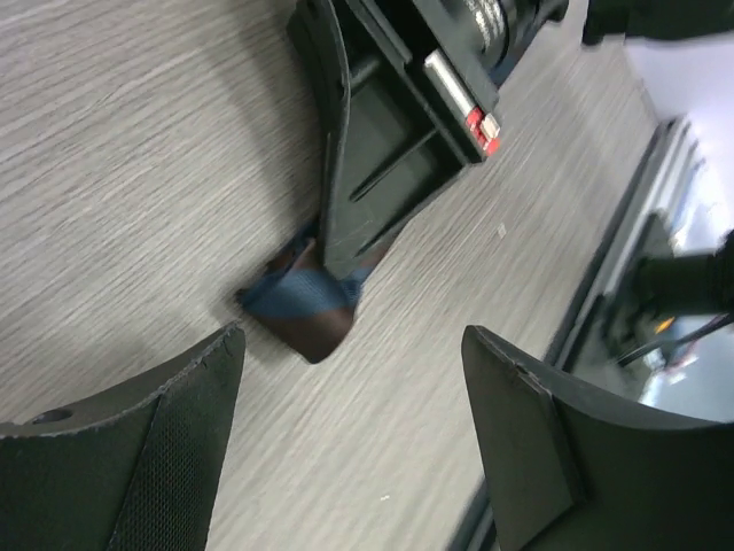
<question>What's the depth of the point at (548, 98) in this frame?</question>
<answer>Roughly 38.8 cm.</answer>
<question>Tell me the distance between the point at (17, 284) and the point at (660, 352).</question>
<answer>Roughly 50.6 cm.</answer>
<question>What's the distance to the point at (353, 489) from the camera position?</question>
<answer>Roughly 22.1 cm.</answer>
<question>In this picture, how far from the camera is the point at (660, 352)?</question>
<answer>Roughly 44.2 cm.</answer>
<question>Tell me the distance between the point at (259, 63) and the point at (353, 489).</question>
<answer>Roughly 21.3 cm.</answer>
